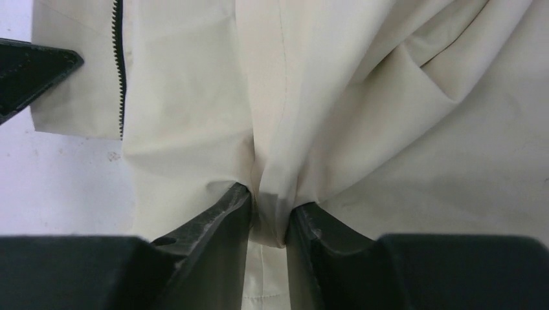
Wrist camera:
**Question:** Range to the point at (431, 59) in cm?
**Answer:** Approx. 14.4 cm.

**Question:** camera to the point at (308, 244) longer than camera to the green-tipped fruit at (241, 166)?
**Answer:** Not in view.

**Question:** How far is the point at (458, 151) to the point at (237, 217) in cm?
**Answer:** Approx. 13.1 cm.

